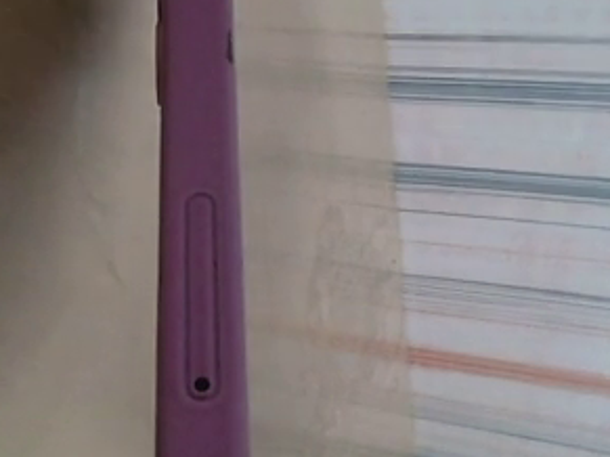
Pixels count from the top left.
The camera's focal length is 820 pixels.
Input: Let me know the depth of point (187, 74). Use m. Leave out the unit.
Output: 0.086
Input: Quick one: depth of point (409, 279), in m? Leave out the unit.
Output: 0.676
Input: Depth of point (70, 13) from the viewer, in m? Leave out the unit.
Output: 0.151
Input: please estimate depth for point (357, 330)
Use m. Leave out the unit.
Output: 0.499
Input: In this photo, does point (103, 447) lie less than 0.3 meters from the point the shot was taken from? Return a boolean.
Output: true
